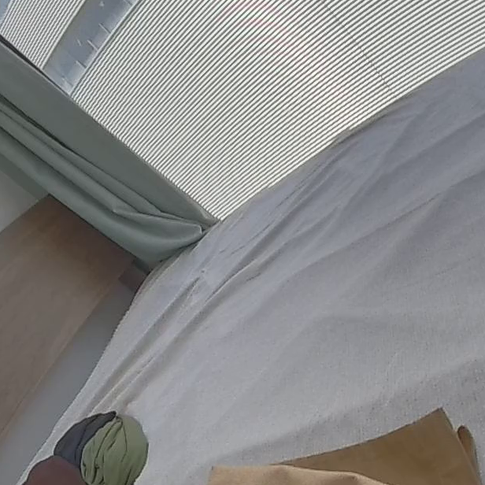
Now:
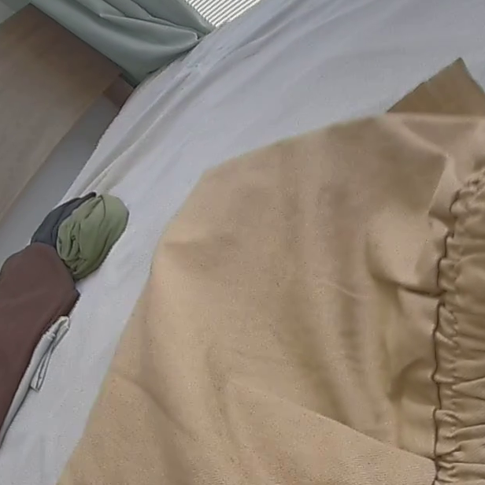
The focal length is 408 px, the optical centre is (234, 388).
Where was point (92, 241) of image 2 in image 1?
[115, 475]
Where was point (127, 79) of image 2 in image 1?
[140, 266]
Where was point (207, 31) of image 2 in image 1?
[210, 224]
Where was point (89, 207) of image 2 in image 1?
[111, 433]
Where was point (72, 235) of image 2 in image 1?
[96, 464]
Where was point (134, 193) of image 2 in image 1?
[152, 419]
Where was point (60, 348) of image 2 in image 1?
out of view
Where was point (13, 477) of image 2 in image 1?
out of view
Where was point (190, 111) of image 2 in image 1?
[200, 335]
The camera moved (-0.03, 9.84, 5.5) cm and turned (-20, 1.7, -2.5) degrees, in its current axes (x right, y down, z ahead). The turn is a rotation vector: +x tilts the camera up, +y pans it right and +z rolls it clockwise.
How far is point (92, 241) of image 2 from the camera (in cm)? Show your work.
Same point in image 1: (115, 475)
Lens distortion: too large to triangulate
Depth ~ 44.9 cm
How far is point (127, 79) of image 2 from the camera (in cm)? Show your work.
Same point in image 1: (140, 266)
Lens distortion: too large to triangulate
Depth ~ 113.2 cm
